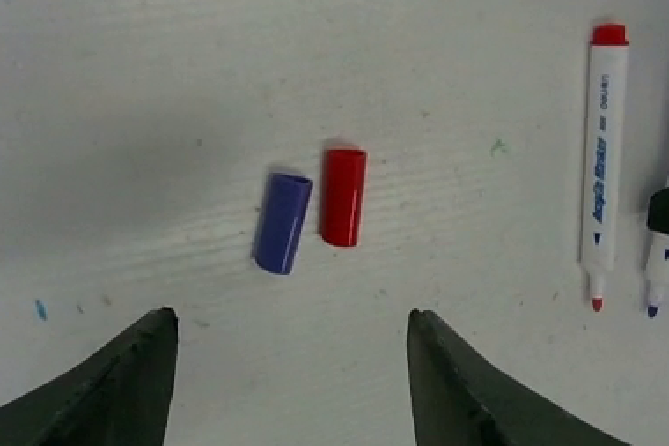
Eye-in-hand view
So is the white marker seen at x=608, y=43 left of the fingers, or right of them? right
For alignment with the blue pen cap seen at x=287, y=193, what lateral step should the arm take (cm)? left 0.7
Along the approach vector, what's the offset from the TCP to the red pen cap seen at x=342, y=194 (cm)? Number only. 6.6
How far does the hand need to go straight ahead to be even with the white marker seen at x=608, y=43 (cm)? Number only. 12.2
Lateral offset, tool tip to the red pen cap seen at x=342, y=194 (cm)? right 0.9
